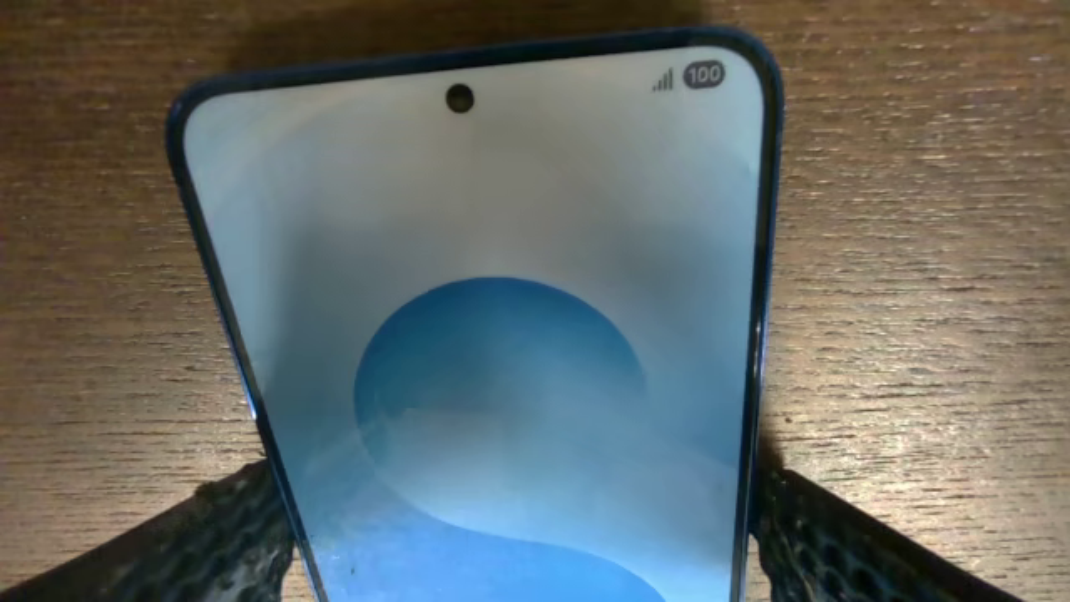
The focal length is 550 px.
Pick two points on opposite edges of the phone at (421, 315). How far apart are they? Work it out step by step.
True span: about 7.7 cm
Edges: (223, 315), (764, 315)
Apparent span = 764 - 223 = 541 px
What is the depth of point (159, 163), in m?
0.078
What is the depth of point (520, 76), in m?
0.064
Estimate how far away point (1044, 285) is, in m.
0.083
